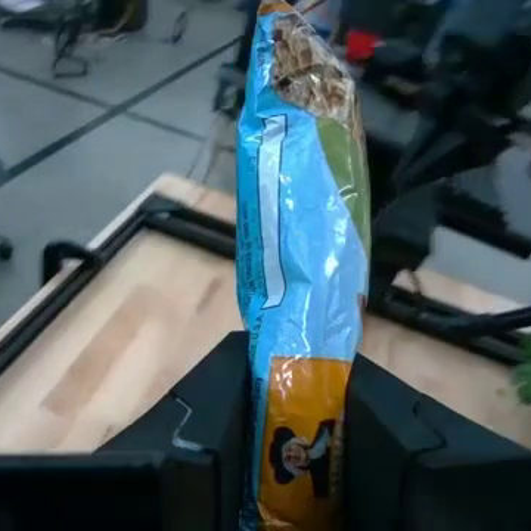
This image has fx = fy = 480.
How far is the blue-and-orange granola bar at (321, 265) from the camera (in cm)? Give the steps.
True size: about 2.6 cm
Edges: (236, 265), (368, 265)
Size in the image = 368 - 236 = 132 px
Distance = focal length * true size / size in the image = 480 * 2.6 / 132 = 9.5 cm
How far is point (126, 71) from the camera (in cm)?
347.4
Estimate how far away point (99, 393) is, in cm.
50.6
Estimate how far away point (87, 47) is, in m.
3.627
